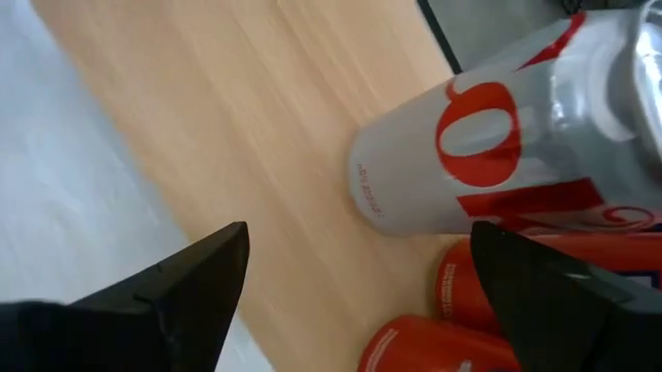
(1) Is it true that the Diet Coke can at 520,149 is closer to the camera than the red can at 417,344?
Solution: yes
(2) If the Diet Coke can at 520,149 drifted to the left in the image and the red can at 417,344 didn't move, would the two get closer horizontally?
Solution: yes
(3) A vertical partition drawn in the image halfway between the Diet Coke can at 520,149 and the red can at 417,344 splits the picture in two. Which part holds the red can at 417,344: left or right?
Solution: left
